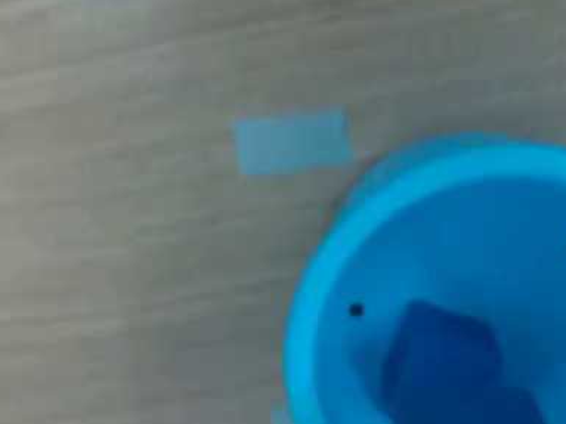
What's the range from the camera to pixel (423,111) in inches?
10.3 inches or so.
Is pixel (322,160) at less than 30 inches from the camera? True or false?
true
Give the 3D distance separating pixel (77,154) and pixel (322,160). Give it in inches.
Roughly 2.9 inches.
